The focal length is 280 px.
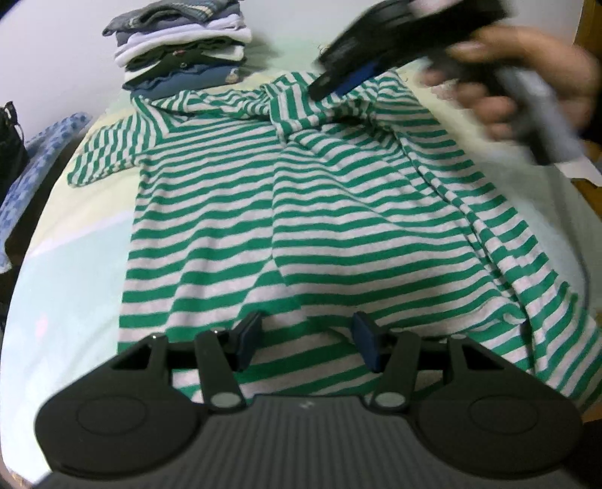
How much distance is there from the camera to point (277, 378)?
0.138 metres

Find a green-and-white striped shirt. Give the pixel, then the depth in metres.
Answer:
(320,226), 0.199 metres

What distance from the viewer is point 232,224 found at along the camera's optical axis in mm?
209

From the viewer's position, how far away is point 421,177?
238 mm

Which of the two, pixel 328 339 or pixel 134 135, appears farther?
pixel 134 135

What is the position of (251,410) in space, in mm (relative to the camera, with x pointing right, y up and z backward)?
(-14, -35, -53)

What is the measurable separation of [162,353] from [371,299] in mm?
124

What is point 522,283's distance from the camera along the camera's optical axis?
16.5cm

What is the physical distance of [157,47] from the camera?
0.300 metres

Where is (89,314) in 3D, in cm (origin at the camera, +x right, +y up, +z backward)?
(-16.8, -4.8, -15.4)

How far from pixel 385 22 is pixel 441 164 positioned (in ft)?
0.585

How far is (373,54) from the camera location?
126 millimetres

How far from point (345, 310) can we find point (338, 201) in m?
0.090

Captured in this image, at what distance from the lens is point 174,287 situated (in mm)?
172

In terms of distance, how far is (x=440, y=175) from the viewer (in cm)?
24.3

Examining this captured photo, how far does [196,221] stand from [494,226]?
0.845 feet

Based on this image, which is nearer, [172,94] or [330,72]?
[330,72]

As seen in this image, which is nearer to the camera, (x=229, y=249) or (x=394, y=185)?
(x=229, y=249)
